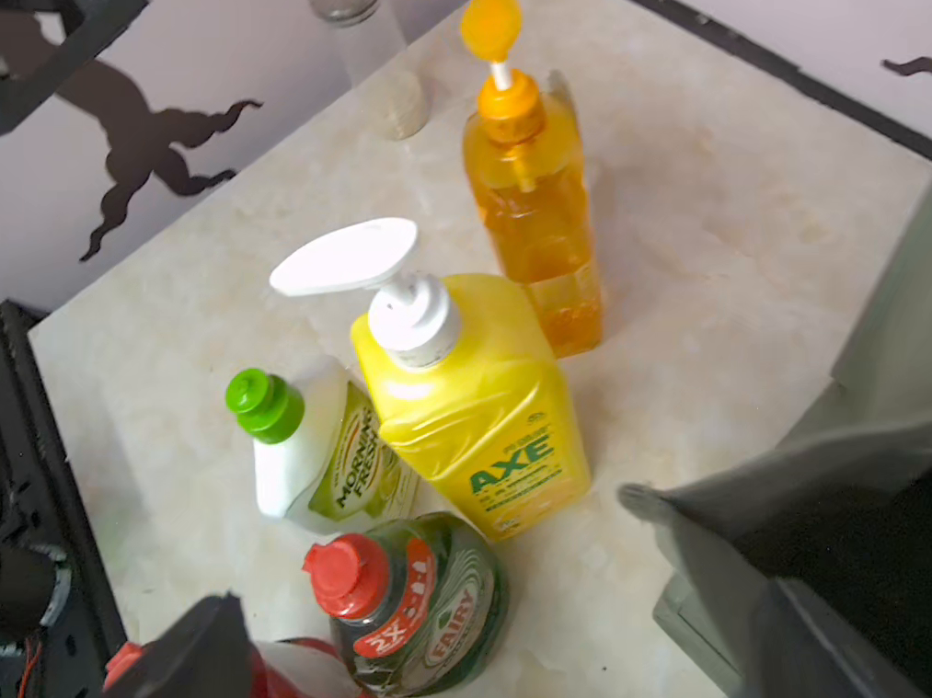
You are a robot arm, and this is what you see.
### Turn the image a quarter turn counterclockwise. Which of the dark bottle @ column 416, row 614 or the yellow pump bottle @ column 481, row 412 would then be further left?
the yellow pump bottle

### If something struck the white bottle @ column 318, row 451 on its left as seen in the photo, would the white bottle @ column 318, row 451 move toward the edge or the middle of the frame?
the middle

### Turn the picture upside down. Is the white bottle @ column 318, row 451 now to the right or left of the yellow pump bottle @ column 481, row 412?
right

